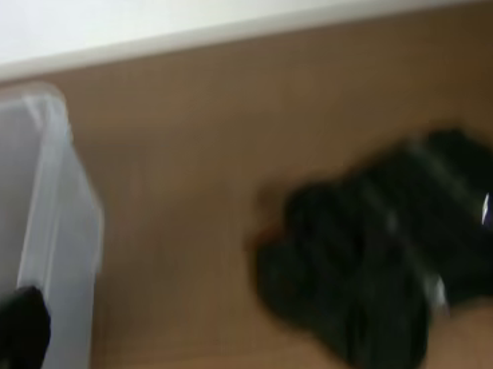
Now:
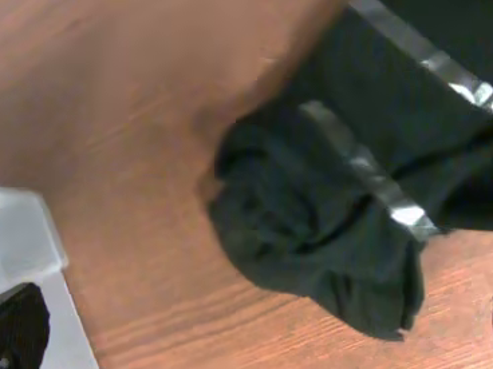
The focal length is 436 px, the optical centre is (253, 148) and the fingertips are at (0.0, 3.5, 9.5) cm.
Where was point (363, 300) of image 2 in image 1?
[376, 343]
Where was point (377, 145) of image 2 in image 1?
[410, 226]
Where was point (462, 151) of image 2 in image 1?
[470, 251]
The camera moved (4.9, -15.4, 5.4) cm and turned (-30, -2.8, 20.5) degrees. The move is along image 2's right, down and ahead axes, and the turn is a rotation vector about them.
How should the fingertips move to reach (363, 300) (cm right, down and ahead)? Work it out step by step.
In image 1: (376, 343)
Lens distortion: small
With the camera's turn undone = (376, 343) rotated by (30, 2.8, -20.5) degrees = (410, 53)
Disparity in y = 53 - 300 = -247 px
Pixels from centre = 53 - 148 = -95 px
Depth = (focal length · move down - pixels from centre · move ahead) / disparity = (436 · (-15.4) - (-95) · 5.4) / (-247) = (-6714.4 - (-513)) / (-247) = -6201.4 / (-247) = 25.1 cm
Right of the camera = (x - centre x) · depth / focal length = (363 - 253) · 25.1 / 436 = 6.3 cm
Down from the camera = (y - centre y) · depth / focal length = (300 - 148) · 25.1 / 436 = 8.8 cm
From the fingertips = (right, down, depth) - fingertips = (6.3, 8.8, 25.1) - (0.0, 3.5, 9.5) = (6.3, 5.3, 15.6) cm
Between the fingers? no
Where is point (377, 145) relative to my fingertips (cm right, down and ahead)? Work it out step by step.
In image 1: (410, 226)
Lens distortion: small
With the camera's turn undone = (410, 226) rotated by (30, 2.8, -20.5) degrees = (424, -78)
Disparity in y = -78 - 145 = -223 px
Pixels from centre = -78 - 148 = -226 px
Depth = (focal length · move down - pixels from centre · move ahead) / disparity = (436 · (-15.4) - (-226) · 5.4) / (-223) = (-6714.4 - (-1220.4)) / (-223) = -5494 / (-223) = 24.6 cm
Right of the camera = (x - centre x) · depth / focal length = (377 - 253) · 24.6 / 436 = 7.0 cm
Down from the camera = (y - centre y) · depth / focal length = (145 - 148) · 24.6 / 436 = -0.2 cm
From the fingertips = (right, down, depth) - fingertips = (7.0, -0.2, 24.6) - (0.0, 3.5, 9.5) = (7.0, -3.7, 15.1) cm
Between the fingers? no
